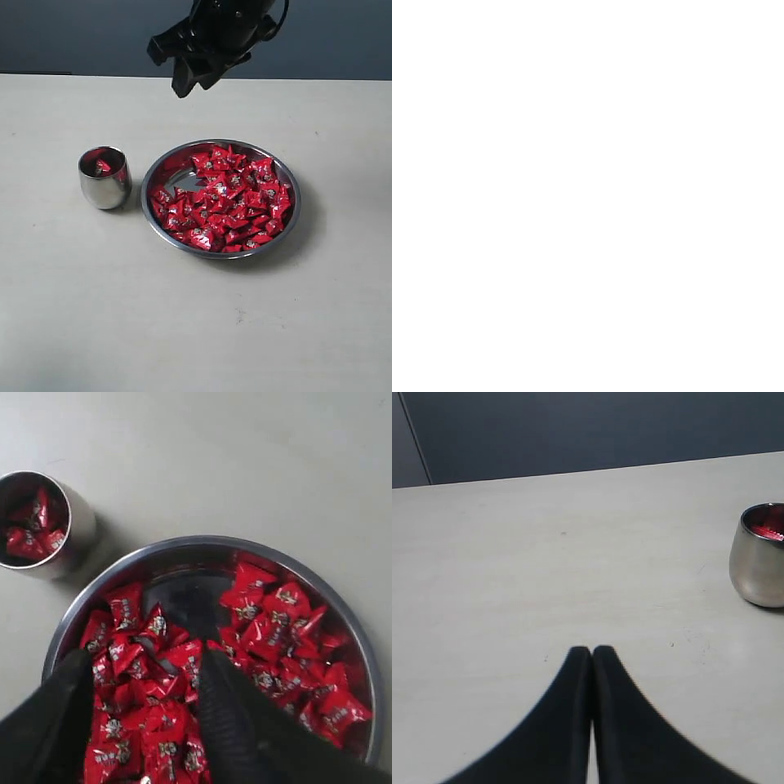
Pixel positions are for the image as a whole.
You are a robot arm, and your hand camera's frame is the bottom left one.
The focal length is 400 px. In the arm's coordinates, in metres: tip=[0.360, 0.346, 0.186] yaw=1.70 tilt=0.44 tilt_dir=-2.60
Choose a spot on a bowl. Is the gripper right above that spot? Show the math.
Bowl: at (216, 543)
Spot straight below the gripper: (190, 624)
Offset right in the picture ≈ 0.020 m
Offset up in the picture ≈ 0.060 m
Picture right, in the arm's axes = (cos(yaw), sin(yaw)) = (cos(1.70), sin(1.70)) = (-0.129, 0.992)
Picture up, in the arm's axes = (-sin(yaw), cos(yaw)) = (-0.992, -0.129)
Move = offset right × picture right + offset up × picture up = 0.020 × (-0.129, 0.992) + 0.060 × (-0.992, -0.129) = (-0.062, 0.012) m
Goal = tip + move = (0.360, 0.346) + (-0.062, 0.012) = (0.298, 0.358) m
Distance to move = √((-0.062)² + 0.012²) = 0.063 m
Lined up (within 0.02 m)? 0.063 ≥ 0.02, so no
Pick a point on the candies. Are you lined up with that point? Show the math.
Candies: at (265, 628)
Spot straight below the gripper: (190, 624)
Offset right in the picture ≈ 0.054 m
Offset up in the picture ≈ 0.001 m
Picture right, in the arm's axes = (cos(yaw), sin(yaw)) = (cos(1.70), sin(1.70)) = (-0.129, 0.992)
Picture up, in the arm's axes = (-sin(yaw), cos(yaw)) = (-0.992, -0.129)
Move = offset right × picture right + offset up × picture up = 0.054 × (-0.129, 0.992) + 0.001 × (-0.992, -0.129) = (-0.008, 0.053) m
Goal = tip + move = (0.360, 0.346) + (-0.008, 0.053) = (0.352, 0.399) m
Distance to move = √((-0.008)² + 0.053²) = 0.054 m
Lined up (within 0.02 m)? 0.054 ≥ 0.02, so no
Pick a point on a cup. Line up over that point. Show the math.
Cup: at (78, 522)
Spot straight below the gripper: (190, 624)
Offset right in the picture ≈ -0.071 m
Offset up in the picture ≈ 0.071 m
Picture right, in the arm's axes = (cos(yaw), sin(yaw)) = (cos(1.70), sin(1.70)) = (-0.129, 0.992)
Picture up, in the arm's axes = (-sin(yaw), cos(yaw)) = (-0.992, -0.129)
Move = offset right × picture right + offset up × picture up = -0.071 × (-0.129, 0.992) + 0.071 × (-0.992, -0.129) = (-0.061, -0.080) m
Goal = tip + move = (0.360, 0.346) + (-0.061, -0.080) = (0.299, 0.266) m
Distance to move = √((-0.061)² + (-0.080)²) = 0.101 m
Lined up to begin with (within 0.02 m)? 0.101 ≥ 0.02, so no
